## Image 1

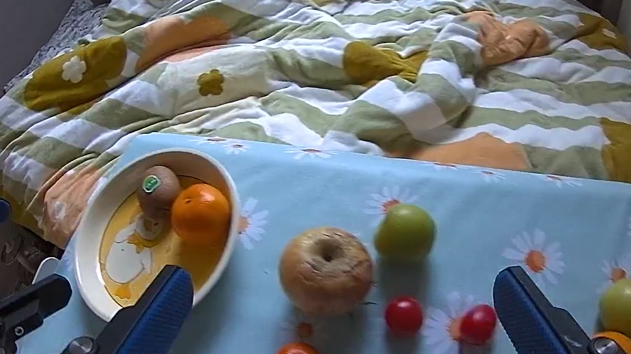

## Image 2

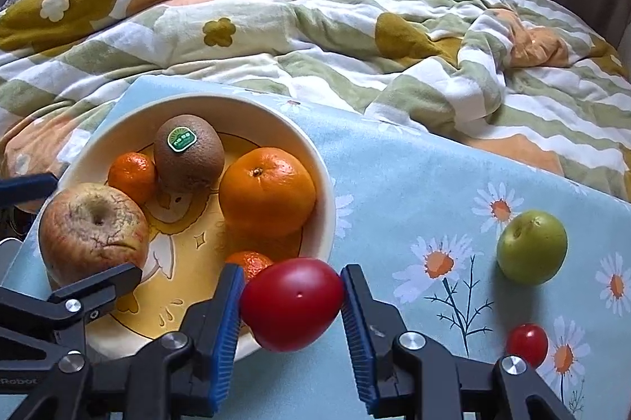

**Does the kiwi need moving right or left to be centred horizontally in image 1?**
right

